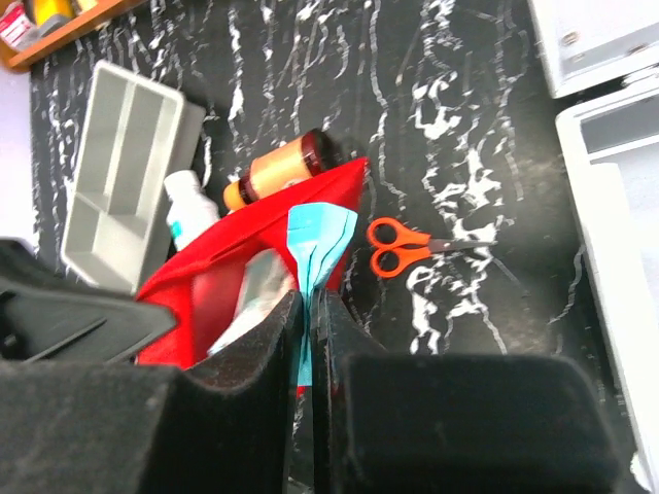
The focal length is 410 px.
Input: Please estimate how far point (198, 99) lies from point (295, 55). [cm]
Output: 11.8 centimeters
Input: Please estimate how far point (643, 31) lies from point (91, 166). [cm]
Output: 49.3 centimeters
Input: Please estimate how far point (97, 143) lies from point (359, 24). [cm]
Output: 32.1 centimeters
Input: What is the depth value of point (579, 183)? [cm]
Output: 14.5 centimeters
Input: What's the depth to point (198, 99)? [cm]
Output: 39.7 centimeters
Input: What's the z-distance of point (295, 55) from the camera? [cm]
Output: 33.8 centimeters
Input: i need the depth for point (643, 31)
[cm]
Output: 13.9 centimeters
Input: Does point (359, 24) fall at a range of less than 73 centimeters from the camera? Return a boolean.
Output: true
